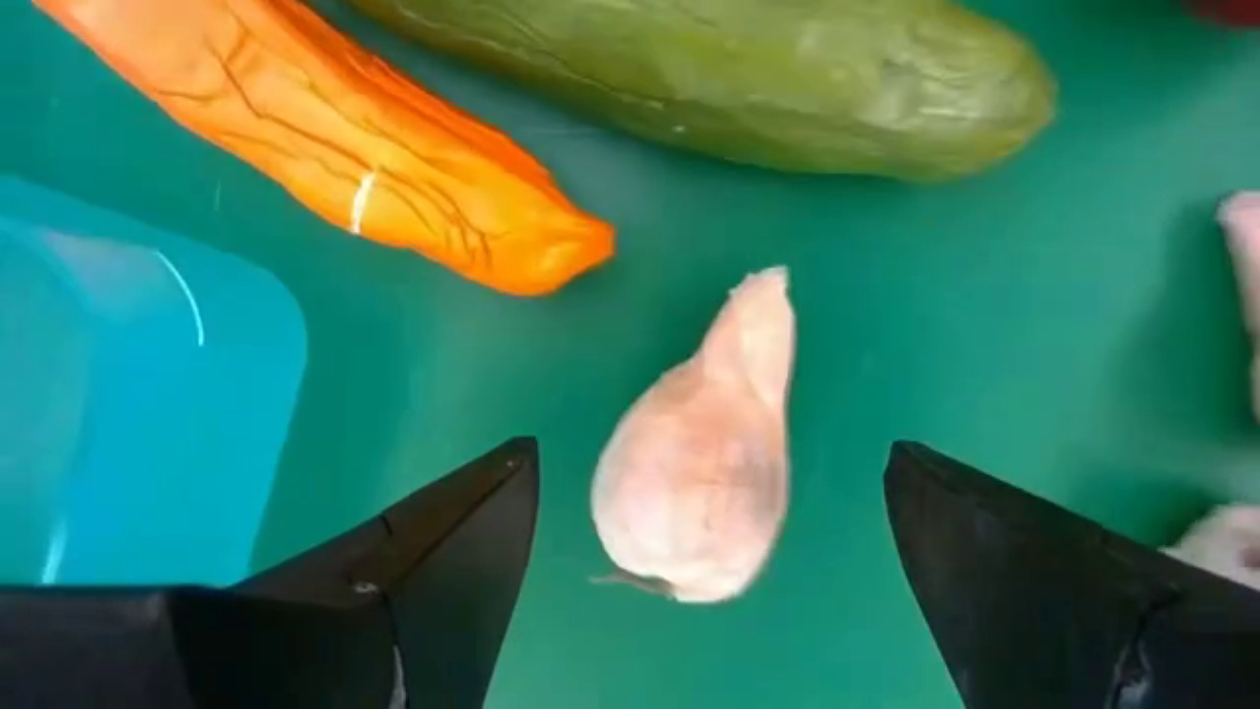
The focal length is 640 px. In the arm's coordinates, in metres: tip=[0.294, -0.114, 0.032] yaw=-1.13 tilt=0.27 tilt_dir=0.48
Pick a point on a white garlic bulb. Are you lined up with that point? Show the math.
White garlic bulb: at (701, 473)
Spot straight below the gripper: (685, 443)
Gap right in the picture: about 0.003 m
Gap up in the picture: about -0.007 m
Picture right, in the arm's axes = (cos(yaw), sin(yaw)) = (cos(-1.13), sin(-1.13)) = (0.427, -0.904)
Picture up, in the arm's axes = (-sin(yaw), cos(yaw)) = (0.904, 0.427)
Move = gap right * picture right + gap up * picture up = 0.003 * (0.427, -0.904) + (-0.007) * (0.904, 0.427) = (-0.005, -0.006) m
Target = tip + move = (0.294, -0.114) + (-0.005, -0.006) = (0.289, -0.120) m
Distance to move = sqrt((-0.005)^2 + (-0.006)^2) = 0.008 m
Lined up (within 0.02 m)? 0.008 < 0.02, so yes
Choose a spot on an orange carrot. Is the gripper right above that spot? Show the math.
Orange carrot: at (337, 136)
Spot straight below the gripper: (685, 443)
Gap right in the picture: about -0.074 m
Gap up in the picture: about 0.065 m
Picture right, in the arm's axes = (cos(yaw), sin(yaw)) = (cos(-1.13), sin(-1.13)) = (0.427, -0.904)
Picture up, in the arm's axes = (-sin(yaw), cos(yaw)) = (0.904, 0.427)
Move = gap right * picture right + gap up * picture up = -0.074 * (0.427, -0.904) + 0.065 * (0.904, 0.427) = (0.027, 0.095) m
Target = tip + move = (0.294, -0.114) + (0.027, 0.095) = (0.321, -0.019) m
Distance to move = sqrt(0.027^2 + 0.095^2) = 0.099 m
Lined up (within 0.02 m)? 0.099 >= 0.02, so no
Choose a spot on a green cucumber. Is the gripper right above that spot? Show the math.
Green cucumber: at (729, 71)
Spot straight below the gripper: (685, 443)
Gap right in the picture: about 0.007 m
Gap up in the picture: about 0.072 m
Picture right, in the arm's axes = (cos(yaw), sin(yaw)) = (cos(-1.13), sin(-1.13)) = (0.427, -0.904)
Picture up, in the arm's axes = (-sin(yaw), cos(yaw)) = (0.904, 0.427)
Move = gap right * picture right + gap up * picture up = 0.007 * (0.427, -0.904) + 0.072 * (0.904, 0.427) = (0.068, 0.024) m
Target = tip + move = (0.294, -0.114) + (0.068, 0.024) = (0.362, -0.090) m
Distance to move = sqrt(0.068^2 + 0.024^2) = 0.072 m
Lined up (within 0.02 m)? 0.072 >= 0.02, so no
